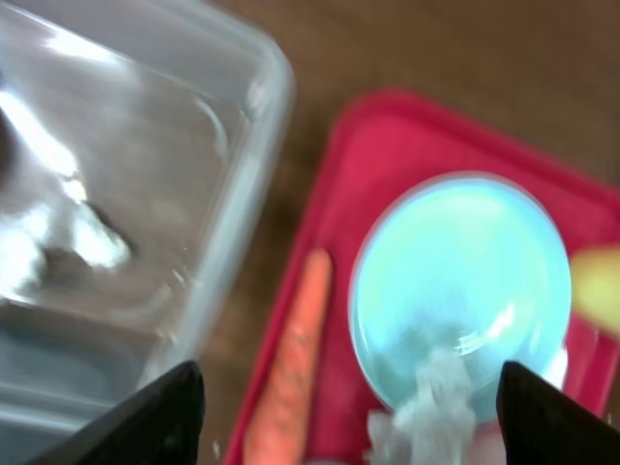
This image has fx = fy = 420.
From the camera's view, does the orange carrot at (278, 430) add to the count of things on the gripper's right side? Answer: no
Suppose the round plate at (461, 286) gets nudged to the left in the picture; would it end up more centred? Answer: yes
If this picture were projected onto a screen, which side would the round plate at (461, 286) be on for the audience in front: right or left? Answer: right
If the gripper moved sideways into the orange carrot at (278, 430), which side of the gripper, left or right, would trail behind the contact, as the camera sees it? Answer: right
